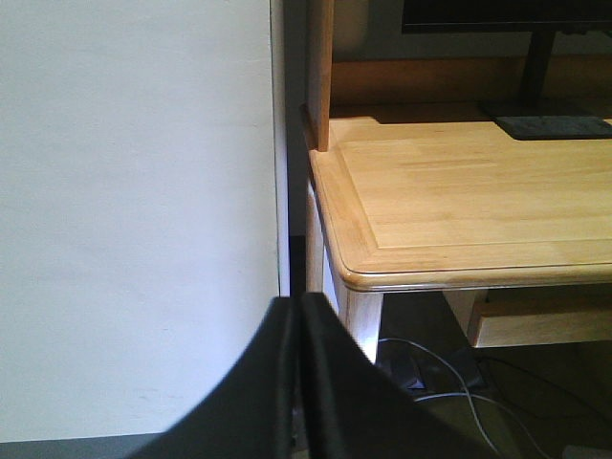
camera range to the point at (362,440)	0.061 m
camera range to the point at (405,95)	0.888 m
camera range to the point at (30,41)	0.592 m
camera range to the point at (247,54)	0.620 m
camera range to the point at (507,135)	0.751 m
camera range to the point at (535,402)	1.210 m
